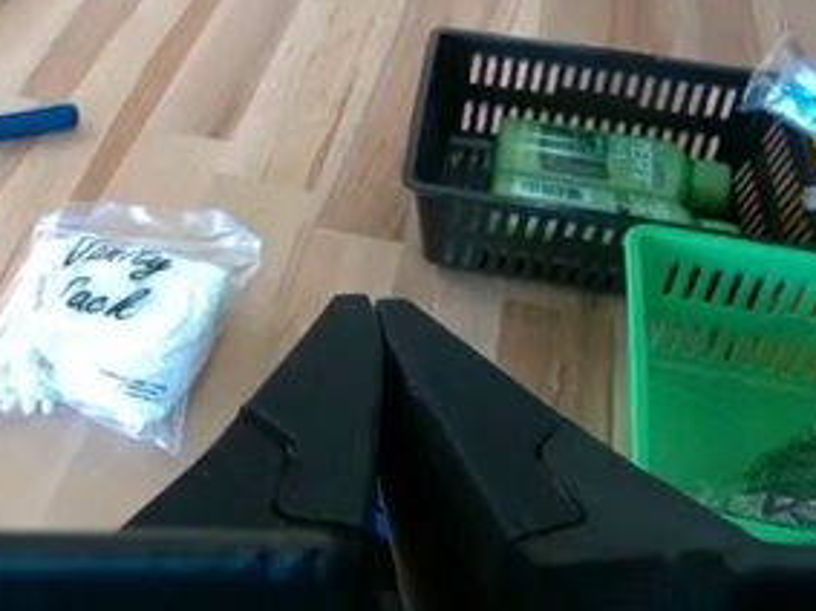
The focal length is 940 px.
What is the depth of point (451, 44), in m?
0.422
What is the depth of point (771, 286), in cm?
32.2
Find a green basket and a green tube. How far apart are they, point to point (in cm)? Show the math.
Green basket: at (782, 335), depth ≈ 33.2 cm
Green tube: at (630, 162), depth ≈ 39.9 cm
Gap in the image plane ≈ 7.1 cm
Depth gap = 39.9 - 33.2 = 6.7 cm
Straight-line distance = √(gap in the image plane² + depth gap²) = √(7.1² + 6.7²) = 9.8 cm
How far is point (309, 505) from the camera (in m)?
0.062
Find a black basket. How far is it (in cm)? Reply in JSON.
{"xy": [494, 76], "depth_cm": 42.6}
